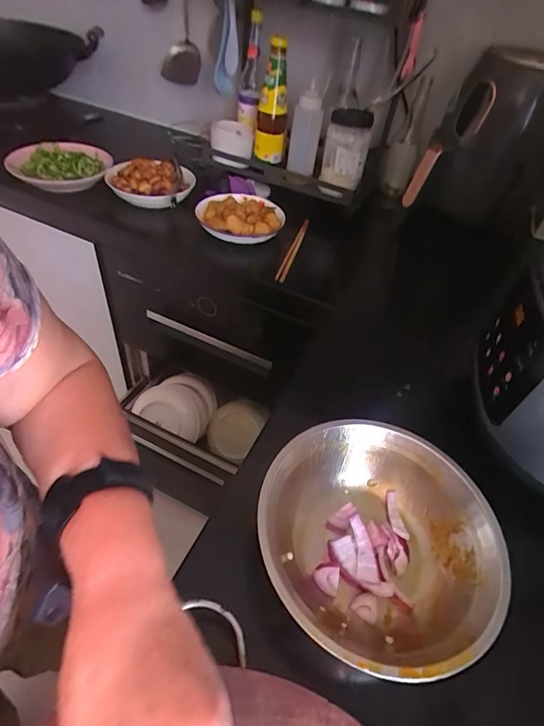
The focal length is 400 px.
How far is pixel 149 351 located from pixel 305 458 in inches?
33.06

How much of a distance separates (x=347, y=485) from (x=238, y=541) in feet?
2.102

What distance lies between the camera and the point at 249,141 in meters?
0.945

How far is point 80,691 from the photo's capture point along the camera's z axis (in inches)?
7.41

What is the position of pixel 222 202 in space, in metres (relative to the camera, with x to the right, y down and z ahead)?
(-0.109, -0.357, 0.882)

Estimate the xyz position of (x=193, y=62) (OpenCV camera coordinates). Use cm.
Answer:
(-21.2, -80.8, 106.6)

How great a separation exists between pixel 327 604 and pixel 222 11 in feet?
3.834

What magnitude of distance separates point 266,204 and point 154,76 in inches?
24.71

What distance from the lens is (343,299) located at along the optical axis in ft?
3.912

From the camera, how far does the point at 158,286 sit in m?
0.948

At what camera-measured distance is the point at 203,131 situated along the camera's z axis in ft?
3.723

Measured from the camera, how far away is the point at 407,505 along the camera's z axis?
0.405 metres

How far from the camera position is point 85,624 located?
0.201 meters

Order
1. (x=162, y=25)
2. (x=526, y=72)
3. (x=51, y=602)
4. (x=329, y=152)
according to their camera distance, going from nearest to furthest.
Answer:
(x=51, y=602) < (x=526, y=72) < (x=329, y=152) < (x=162, y=25)

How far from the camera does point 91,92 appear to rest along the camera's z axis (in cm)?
123.5

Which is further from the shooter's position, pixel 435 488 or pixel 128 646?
pixel 435 488

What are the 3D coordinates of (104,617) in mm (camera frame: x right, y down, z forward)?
(-86, 130, 204)

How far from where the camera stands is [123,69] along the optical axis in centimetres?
119.3

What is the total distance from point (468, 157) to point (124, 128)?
40.31 inches

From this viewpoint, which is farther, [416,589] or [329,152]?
[329,152]

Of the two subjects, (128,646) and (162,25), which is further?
(162,25)

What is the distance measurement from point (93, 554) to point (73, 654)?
0.048 meters

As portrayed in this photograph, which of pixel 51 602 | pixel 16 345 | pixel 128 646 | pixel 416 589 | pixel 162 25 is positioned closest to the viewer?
pixel 128 646
